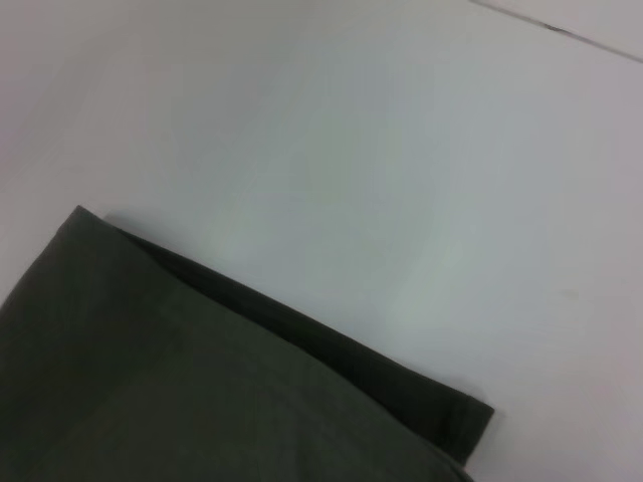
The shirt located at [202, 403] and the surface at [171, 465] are 0.03 m apart.
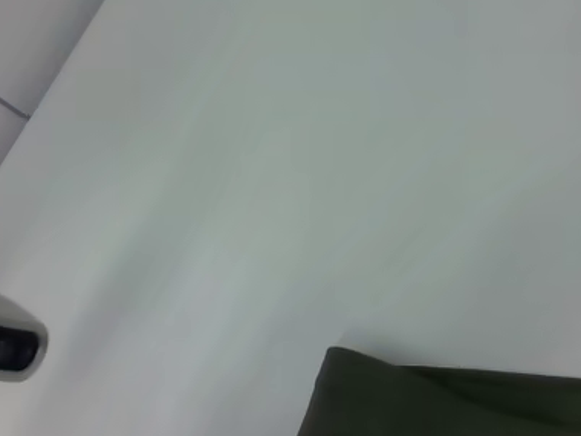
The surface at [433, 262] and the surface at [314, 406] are 0.08 m apart.
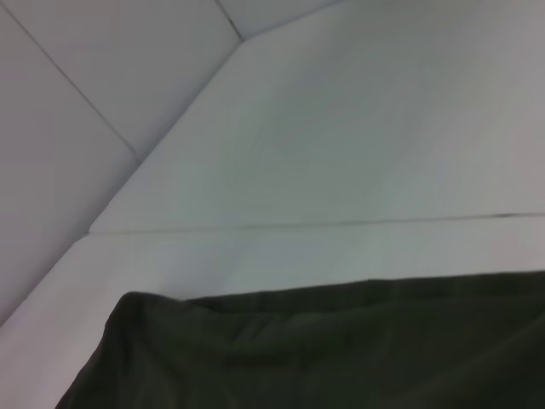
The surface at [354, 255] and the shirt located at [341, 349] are 0.10 m apart.
